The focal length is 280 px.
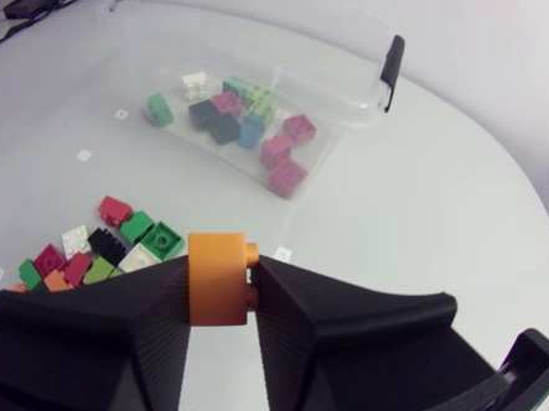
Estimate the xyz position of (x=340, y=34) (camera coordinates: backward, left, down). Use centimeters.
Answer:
(-27.6, -8.3, -19.3)

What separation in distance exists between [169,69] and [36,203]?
9.51 inches

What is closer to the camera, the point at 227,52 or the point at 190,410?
the point at 227,52

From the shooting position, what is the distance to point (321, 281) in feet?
0.223

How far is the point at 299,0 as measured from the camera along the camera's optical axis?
26.5 cm

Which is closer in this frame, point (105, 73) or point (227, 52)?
point (227, 52)

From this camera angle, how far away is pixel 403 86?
1.618ft

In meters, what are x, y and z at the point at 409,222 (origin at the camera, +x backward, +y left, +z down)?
(-0.342, -0.179, 0.024)

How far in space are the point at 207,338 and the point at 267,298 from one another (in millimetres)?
200

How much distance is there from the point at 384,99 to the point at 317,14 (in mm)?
178

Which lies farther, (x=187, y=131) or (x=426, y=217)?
(x=426, y=217)

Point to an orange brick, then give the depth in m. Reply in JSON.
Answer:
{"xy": [218, 279], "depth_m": 0.086}

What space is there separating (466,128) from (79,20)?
0.952 metres

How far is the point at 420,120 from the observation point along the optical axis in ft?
1.471

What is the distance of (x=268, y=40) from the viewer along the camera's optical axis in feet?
1.053

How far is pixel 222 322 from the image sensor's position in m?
0.085

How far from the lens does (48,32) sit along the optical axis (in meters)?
0.444

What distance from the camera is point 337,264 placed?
0.300 metres
